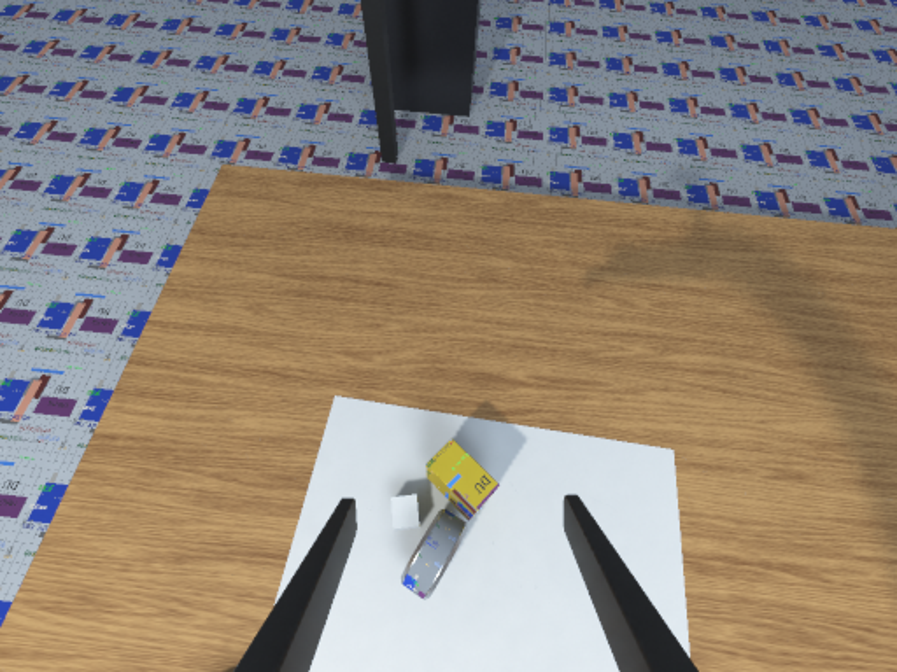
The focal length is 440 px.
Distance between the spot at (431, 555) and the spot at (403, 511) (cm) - 8 centimeters
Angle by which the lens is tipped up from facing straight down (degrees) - 27°
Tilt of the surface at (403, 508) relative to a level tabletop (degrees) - 0°
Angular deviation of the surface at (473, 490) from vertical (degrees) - 90°
